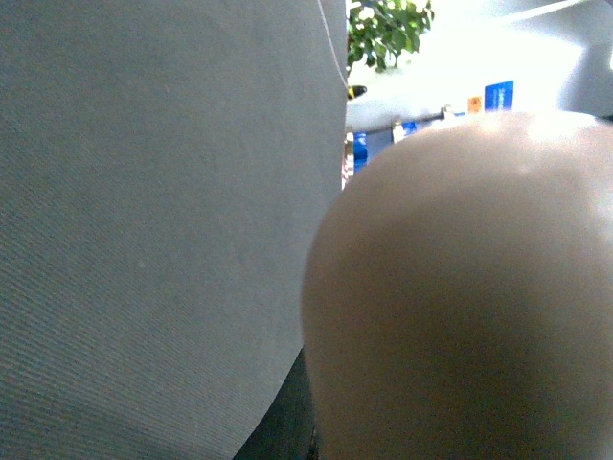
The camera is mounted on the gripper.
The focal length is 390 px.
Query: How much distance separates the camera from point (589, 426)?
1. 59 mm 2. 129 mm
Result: 1
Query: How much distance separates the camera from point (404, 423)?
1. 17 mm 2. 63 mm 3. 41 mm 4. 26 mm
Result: 2
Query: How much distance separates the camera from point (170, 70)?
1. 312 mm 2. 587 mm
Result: 1
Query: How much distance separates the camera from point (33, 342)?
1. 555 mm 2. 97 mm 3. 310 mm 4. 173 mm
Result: 4
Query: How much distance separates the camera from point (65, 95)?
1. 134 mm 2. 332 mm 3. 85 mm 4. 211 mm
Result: 4
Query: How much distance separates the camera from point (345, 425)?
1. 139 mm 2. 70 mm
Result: 2
